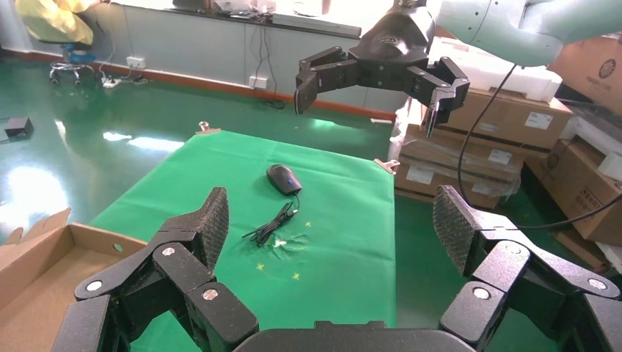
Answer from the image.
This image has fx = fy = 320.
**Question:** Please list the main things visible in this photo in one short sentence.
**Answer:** The photo shows a black computer mouse on a green cloth, cardboard boxes, black robotic grippers, and part of a person in yellow clothing.

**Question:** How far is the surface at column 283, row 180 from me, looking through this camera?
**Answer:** 77.1 cm

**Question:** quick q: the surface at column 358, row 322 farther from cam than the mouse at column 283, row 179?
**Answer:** no

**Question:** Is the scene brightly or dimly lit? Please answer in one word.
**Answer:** Brightly

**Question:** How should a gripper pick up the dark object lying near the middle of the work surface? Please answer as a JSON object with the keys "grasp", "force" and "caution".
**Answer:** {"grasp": "hold the rounded body by its two sides", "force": "gentle", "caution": "lift slowly so that the attached cord does not snag"}

